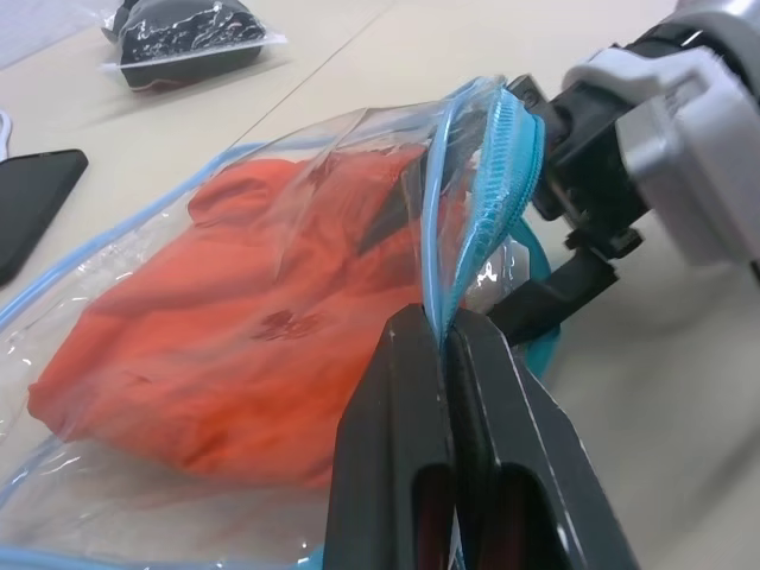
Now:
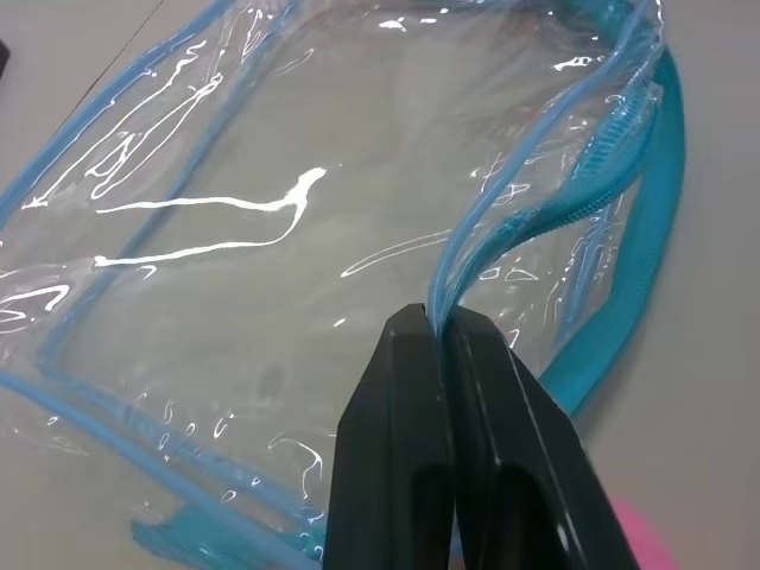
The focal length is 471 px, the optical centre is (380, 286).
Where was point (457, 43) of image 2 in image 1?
hidden
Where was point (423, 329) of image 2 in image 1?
on the gripper
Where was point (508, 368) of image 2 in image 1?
on the gripper
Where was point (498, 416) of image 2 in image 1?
on the gripper
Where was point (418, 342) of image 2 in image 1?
on the gripper
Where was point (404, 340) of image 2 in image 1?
on the gripper
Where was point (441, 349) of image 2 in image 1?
on the gripper
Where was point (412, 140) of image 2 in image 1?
hidden
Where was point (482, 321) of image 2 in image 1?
on the gripper
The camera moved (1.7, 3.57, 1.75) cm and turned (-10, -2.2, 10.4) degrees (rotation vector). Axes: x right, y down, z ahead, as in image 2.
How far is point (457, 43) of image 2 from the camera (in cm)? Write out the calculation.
Match in image 1: hidden, so can't triangulate
Estimated depth ≈ 19.7 cm
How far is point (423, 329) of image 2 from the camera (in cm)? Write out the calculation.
Match in image 1: it moves with the camera, so can't triangulate
Estimated depth ≈ 7.8 cm
